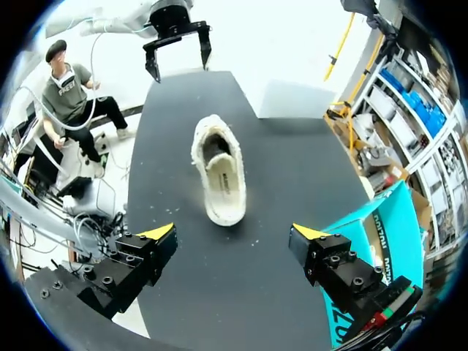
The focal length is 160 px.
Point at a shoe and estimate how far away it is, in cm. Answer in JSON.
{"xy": [219, 172], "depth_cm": 32.0}
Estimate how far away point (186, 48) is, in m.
1.02
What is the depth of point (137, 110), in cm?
143.0
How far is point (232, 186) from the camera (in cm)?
30.8
